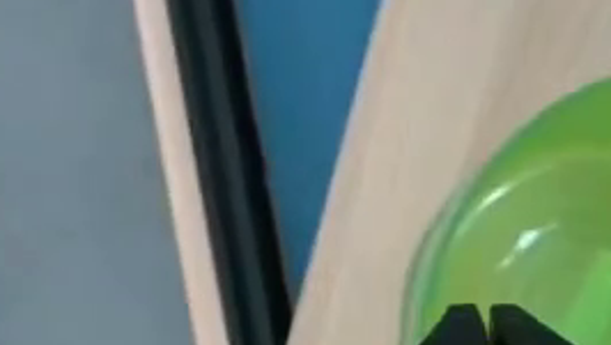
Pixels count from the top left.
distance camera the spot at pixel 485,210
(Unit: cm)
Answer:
approximately 23.0 centimetres
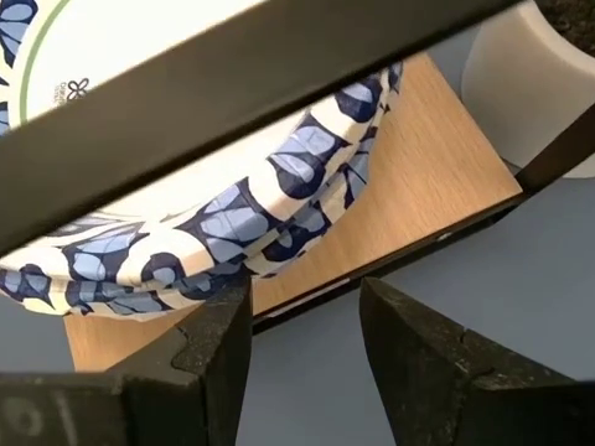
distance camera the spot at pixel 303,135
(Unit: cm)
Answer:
approximately 11.0 centimetres
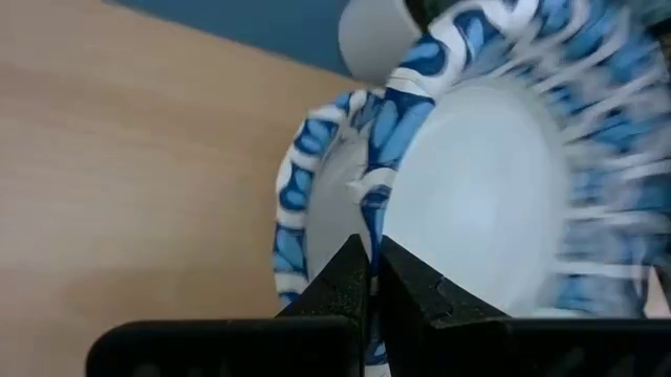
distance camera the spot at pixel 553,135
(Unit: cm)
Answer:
approximately 16.3 centimetres
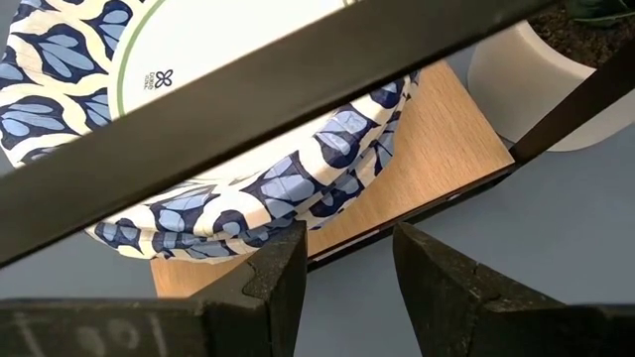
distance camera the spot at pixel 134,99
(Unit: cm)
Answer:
approximately 17.1 centimetres
